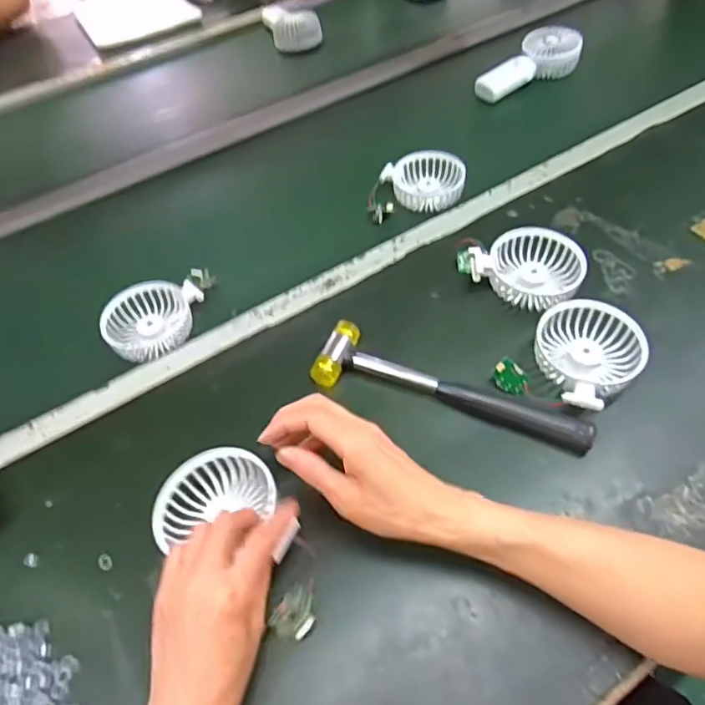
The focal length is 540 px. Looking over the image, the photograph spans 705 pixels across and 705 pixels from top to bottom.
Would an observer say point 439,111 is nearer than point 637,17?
Yes

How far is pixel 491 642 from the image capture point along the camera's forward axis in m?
0.366

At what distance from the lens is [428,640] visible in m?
0.366

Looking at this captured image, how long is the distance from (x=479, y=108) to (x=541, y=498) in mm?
644

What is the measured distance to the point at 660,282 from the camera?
1.786 ft

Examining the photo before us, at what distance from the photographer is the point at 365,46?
4.063 ft

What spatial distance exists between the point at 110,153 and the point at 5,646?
988 millimetres

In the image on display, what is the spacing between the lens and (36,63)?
4.032 feet

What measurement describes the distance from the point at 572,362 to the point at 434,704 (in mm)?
291

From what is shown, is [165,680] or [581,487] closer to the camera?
[165,680]

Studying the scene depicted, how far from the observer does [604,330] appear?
497mm

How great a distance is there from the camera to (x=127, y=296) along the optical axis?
0.586 m

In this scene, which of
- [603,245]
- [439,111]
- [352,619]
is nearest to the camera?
[352,619]

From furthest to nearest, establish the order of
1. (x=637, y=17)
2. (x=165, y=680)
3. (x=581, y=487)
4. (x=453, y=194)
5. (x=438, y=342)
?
(x=637, y=17) > (x=453, y=194) > (x=438, y=342) > (x=581, y=487) > (x=165, y=680)

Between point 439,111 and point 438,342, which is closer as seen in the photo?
point 438,342

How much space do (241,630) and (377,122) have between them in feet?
2.497

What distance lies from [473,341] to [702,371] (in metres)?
0.202

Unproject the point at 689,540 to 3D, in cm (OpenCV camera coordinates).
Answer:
(24.8, 13.8, 40.0)

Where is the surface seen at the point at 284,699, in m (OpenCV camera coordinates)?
(-0.044, 0.222, 0.348)

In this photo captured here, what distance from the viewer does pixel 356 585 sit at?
38.2 cm

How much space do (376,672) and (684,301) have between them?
437 mm

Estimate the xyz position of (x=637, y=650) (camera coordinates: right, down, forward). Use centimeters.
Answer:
(18.2, 19.0, 34.6)

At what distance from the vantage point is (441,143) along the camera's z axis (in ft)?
2.820
